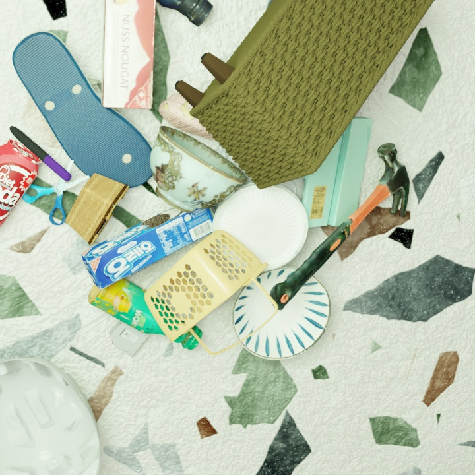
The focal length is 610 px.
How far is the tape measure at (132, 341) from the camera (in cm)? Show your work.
Edges: (111, 329), (141, 346)
Actual span across the line of sight ≈ 6.3 cm
Apparent span = √((141 − 111)² + (346 − 329)²) = 34 px
Distance = focal length × actual span ÷ apparent span = 610 × 6.3 ÷ 34 = 113.0 cm
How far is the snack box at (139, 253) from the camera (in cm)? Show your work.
Edges: (88, 272), (211, 210)
Actual span across the line of sight ≈ 23.0 cm
Apparent span = √((211 − 88)² + (272 − 210)²) = 138 px
Distance = focal length × actual span ÷ apparent span = 610 × 23.0 ÷ 138 = 101.7 cm
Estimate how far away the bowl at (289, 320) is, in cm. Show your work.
Edges: (233, 311), (330, 311)
Actual span across the line of sight ≈ 17.4 cm
Apparent span = 330 − 233 = 97 px
Distance = focal length × actual span ÷ apparent span = 610 × 17.4 ÷ 97 = 109.4 cm
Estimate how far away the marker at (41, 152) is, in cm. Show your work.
Edges: (9, 126), (70, 179)
Actual span across the line of sight ≈ 12.9 cm
Apparent span = √((70 − 9)² + (179 − 126)²) = 81 px
Distance = focal length × actual span ÷ apparent span = 610 × 12.9 ÷ 81 = 97.1 cm
